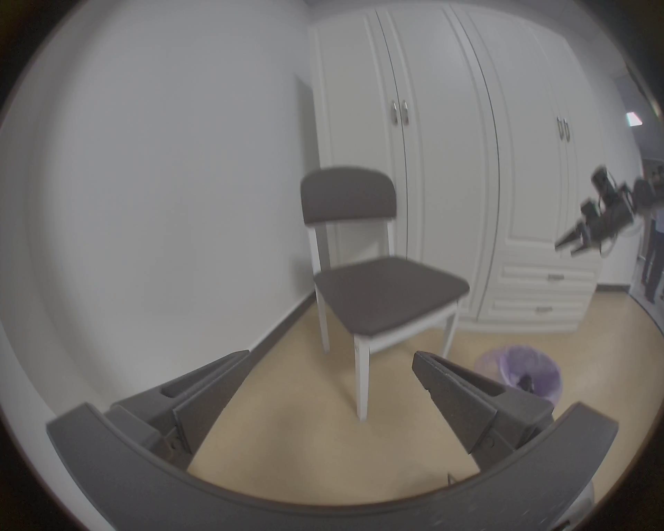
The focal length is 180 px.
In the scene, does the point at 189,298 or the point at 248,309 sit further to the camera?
the point at 248,309

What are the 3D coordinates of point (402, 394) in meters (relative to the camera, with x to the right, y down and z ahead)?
(0.267, 0.481, 0.551)

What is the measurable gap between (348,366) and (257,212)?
0.798 meters

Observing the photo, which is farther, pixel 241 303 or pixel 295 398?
pixel 241 303

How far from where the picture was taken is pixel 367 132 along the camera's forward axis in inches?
26.13

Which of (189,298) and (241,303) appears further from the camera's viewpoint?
(241,303)

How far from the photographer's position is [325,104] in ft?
2.212

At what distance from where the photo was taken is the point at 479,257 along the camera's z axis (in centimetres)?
65.3

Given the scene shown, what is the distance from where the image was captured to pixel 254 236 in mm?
755

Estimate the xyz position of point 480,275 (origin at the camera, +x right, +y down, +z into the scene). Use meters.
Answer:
(0.685, 0.043, 0.673)

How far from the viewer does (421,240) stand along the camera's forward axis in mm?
743

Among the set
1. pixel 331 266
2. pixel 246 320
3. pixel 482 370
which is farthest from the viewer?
pixel 331 266

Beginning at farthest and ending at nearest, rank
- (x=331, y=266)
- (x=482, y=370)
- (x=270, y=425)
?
(x=331, y=266)
(x=270, y=425)
(x=482, y=370)

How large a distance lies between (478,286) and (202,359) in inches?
47.48

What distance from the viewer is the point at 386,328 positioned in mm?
332

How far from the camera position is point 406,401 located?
20.61 inches

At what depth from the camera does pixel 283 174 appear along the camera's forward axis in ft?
2.903

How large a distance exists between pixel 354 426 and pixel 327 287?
48.4 centimetres

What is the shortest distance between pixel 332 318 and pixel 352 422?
0.633 m

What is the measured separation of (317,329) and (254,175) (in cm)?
85.5

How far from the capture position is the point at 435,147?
58.1cm

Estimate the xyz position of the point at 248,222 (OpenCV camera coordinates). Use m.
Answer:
(-0.354, -0.189, 0.716)

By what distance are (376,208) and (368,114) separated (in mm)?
441
